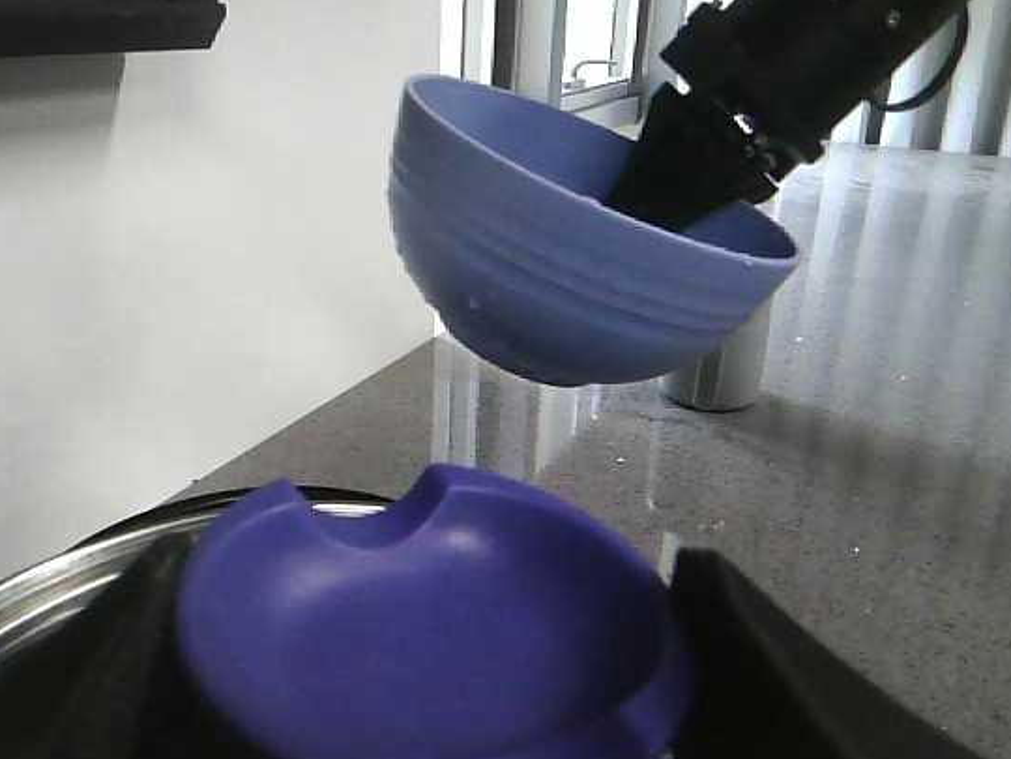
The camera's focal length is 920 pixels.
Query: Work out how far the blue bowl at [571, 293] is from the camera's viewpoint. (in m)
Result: I'd estimate 0.289 m.
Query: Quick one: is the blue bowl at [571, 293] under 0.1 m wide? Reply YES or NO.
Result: NO
